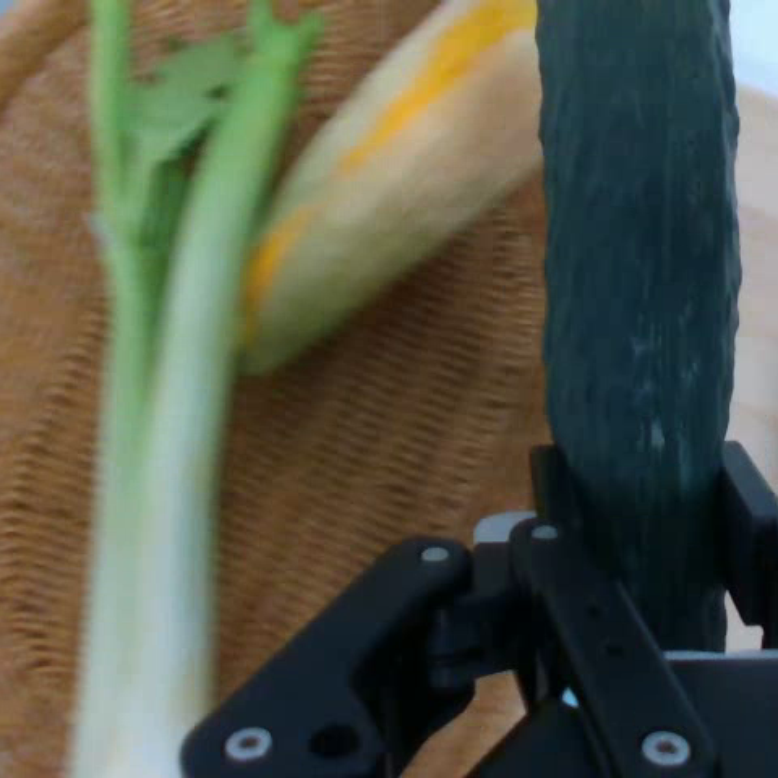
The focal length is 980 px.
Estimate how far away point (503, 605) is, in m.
0.144
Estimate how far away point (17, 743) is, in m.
0.371
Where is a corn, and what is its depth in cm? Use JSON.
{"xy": [393, 179], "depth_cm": 30.3}
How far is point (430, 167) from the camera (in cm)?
29.8
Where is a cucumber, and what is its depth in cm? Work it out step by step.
Pixel: (639, 307)
Endpoints: (546, 323), (737, 320)
Size in pixels = sqrt((737 - 546)**2 + (323 - 320)**2) = 191 px
Real size ~ 3.5 cm
Depth = focal length * real size / size in pixels = 980 * 3.5 / 191 = 18.0 cm
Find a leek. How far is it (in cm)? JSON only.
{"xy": [164, 404], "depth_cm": 33.9}
